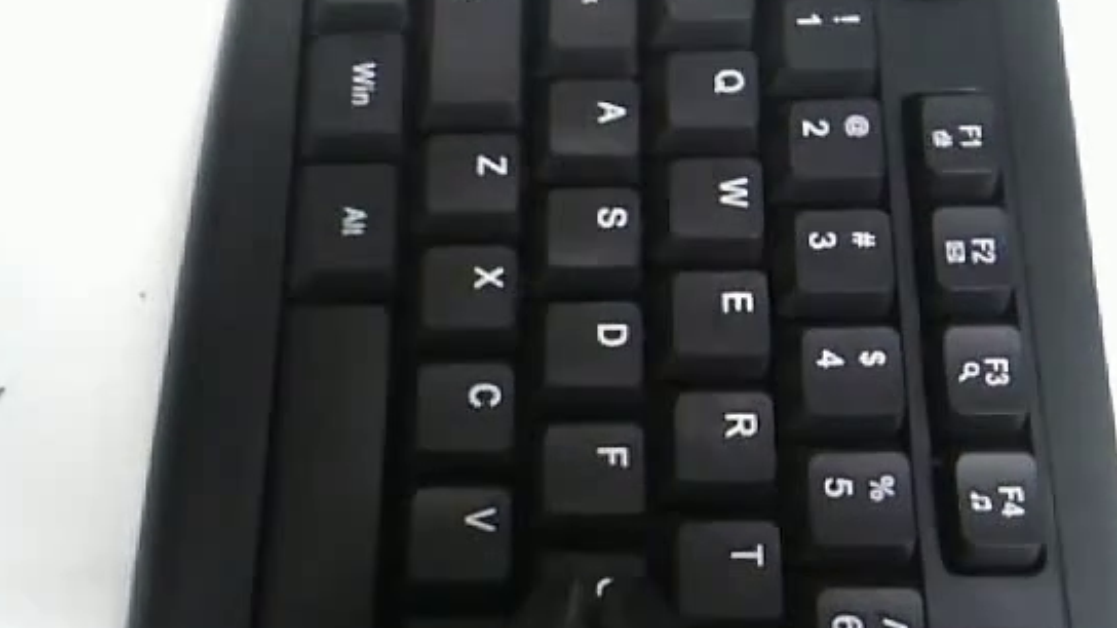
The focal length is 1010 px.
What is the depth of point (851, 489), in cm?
14.5
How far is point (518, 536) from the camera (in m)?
0.147
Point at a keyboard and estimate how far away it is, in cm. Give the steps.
Location: (678, 278)
Endpoints: (155, 461), (1115, 461)
Size in pixels = 1115 - 155 = 960 px
Actual size: about 14.4 cm
Depth = focal length * actual size / size in pixels = 1010 * 14.4 / 960 = 15.2 cm
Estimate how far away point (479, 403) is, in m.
0.151
